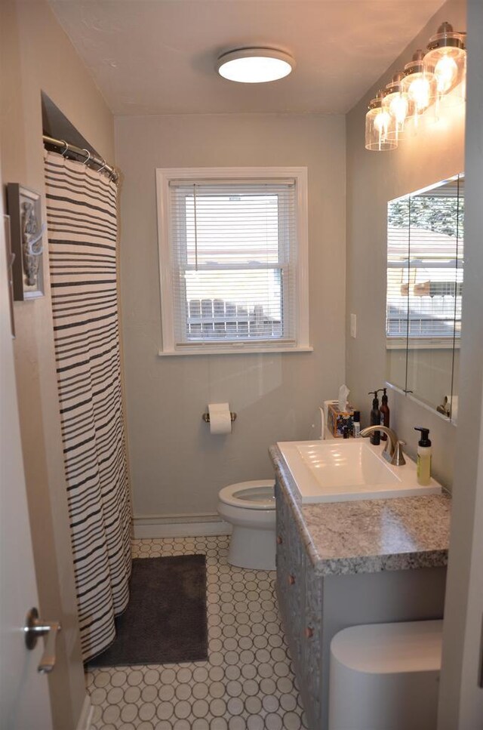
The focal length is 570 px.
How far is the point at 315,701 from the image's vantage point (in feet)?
5.99

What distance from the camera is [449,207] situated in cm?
195

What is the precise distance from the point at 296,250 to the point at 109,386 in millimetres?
1371

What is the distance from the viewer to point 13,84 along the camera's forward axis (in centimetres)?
154

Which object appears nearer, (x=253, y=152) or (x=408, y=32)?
(x=408, y=32)

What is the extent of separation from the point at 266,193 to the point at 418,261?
51.9 inches

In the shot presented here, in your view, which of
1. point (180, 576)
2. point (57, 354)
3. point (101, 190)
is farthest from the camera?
point (180, 576)

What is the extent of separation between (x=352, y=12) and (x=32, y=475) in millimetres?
1837

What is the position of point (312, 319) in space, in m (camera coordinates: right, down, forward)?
(0.42, -0.27, 3.38)

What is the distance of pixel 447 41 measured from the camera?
1.70 m

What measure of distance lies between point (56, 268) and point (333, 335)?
1848 mm

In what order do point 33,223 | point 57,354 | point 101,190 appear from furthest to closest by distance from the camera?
point 101,190, point 57,354, point 33,223

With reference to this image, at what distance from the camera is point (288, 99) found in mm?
2898

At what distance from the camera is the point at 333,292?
336cm

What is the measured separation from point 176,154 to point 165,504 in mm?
2052

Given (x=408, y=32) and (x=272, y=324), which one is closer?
(x=408, y=32)

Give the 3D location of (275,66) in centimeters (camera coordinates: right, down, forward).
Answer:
(14, -120, 231)

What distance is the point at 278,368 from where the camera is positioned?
3.40m

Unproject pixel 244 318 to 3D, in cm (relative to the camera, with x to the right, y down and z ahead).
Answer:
(2, -27, 336)

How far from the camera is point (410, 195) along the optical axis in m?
2.24

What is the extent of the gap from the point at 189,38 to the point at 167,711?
2516 millimetres

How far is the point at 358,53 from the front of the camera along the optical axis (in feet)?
7.57

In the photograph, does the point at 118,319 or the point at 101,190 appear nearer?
the point at 101,190
